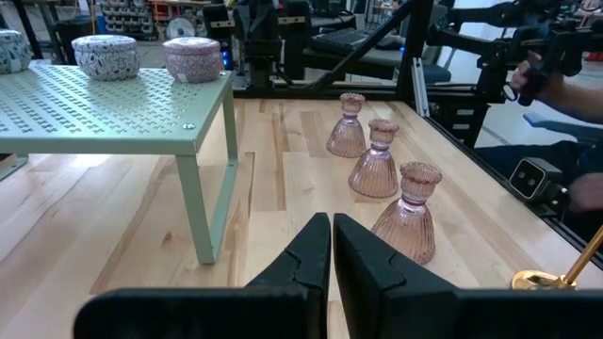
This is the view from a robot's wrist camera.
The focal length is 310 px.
Prompt: In which lateral direction, left or right, does the gold holder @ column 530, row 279 sit relative to the gripper?
A. right
B. left
Response: A. right

Prompt: Along the direction of approach, how far does the gold holder lie ahead of the tips?
A. 5.3 inches
B. 3.2 inches
C. 8.9 inches
D. 1.9 inches
Response: A. 5.3 inches

Prompt: Gripper vs the gold holder in the camera picture: move up or move down to point straight at it?
A. down
B. up
Response: A. down

